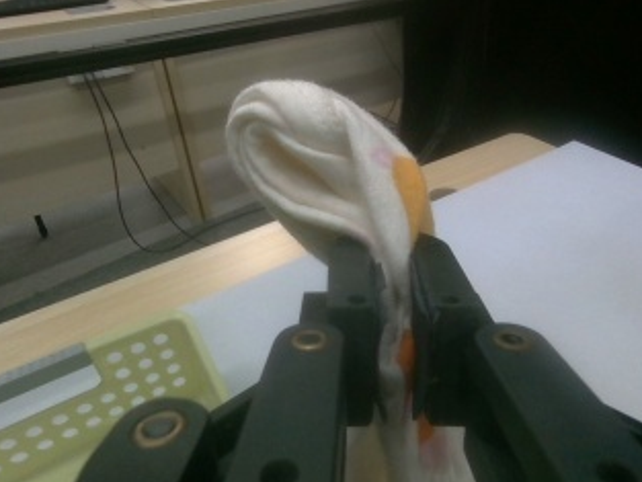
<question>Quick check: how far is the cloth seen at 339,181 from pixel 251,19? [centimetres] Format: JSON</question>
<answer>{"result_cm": 110.0}</answer>
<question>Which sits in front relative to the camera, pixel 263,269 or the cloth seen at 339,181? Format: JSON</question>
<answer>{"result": "cloth seen at 339,181"}</answer>
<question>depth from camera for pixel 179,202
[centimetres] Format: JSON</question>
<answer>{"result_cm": 170.7}</answer>
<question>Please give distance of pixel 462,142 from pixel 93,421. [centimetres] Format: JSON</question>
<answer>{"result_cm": 146.7}</answer>
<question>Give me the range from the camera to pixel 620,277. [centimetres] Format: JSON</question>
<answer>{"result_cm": 42.9}</answer>
